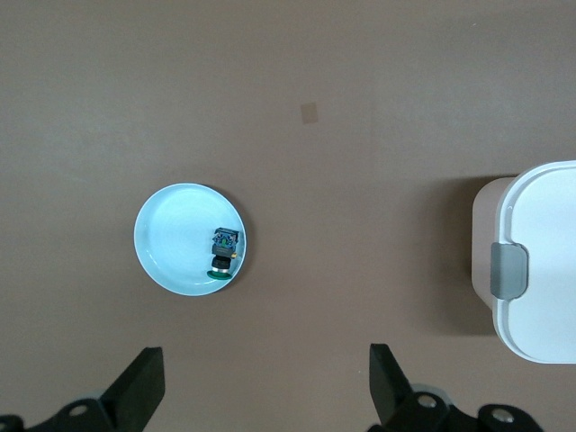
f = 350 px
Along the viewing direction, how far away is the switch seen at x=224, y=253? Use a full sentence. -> The switch seen at x=224, y=253 appears at a camera distance of 54.2cm.
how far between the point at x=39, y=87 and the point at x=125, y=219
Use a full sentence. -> The direct distance between the point at x=39, y=87 and the point at x=125, y=219 works out to 25.2cm.
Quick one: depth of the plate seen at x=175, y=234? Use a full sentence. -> The image puts the plate seen at x=175, y=234 at a depth of 57.5cm.
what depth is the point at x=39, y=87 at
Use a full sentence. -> The point at x=39, y=87 sits 56.1cm from the camera.
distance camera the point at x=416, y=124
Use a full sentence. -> Relative to the camera, the point at x=416, y=124 sits at a depth of 52.2cm.
